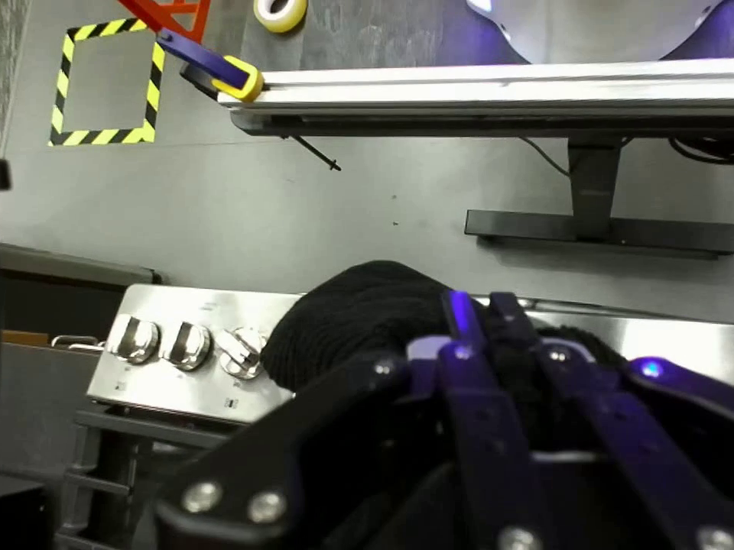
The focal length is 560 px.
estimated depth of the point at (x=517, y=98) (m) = 0.376
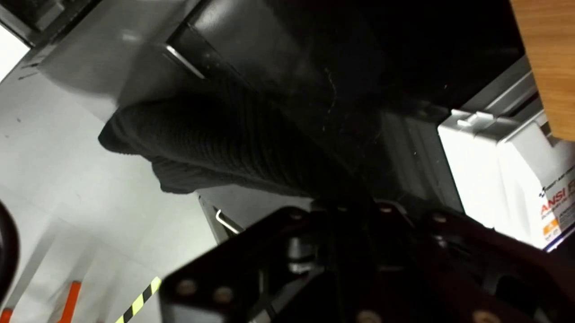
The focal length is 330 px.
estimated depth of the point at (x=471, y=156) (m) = 0.467
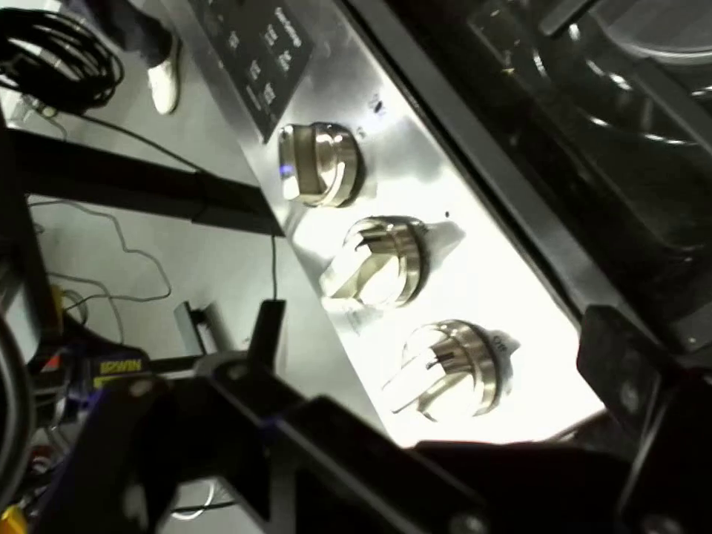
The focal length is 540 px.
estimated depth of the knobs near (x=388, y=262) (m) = 0.281
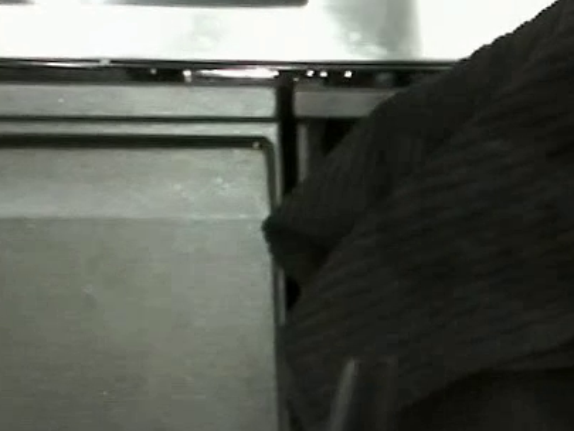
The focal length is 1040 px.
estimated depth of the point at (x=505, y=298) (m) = 0.451
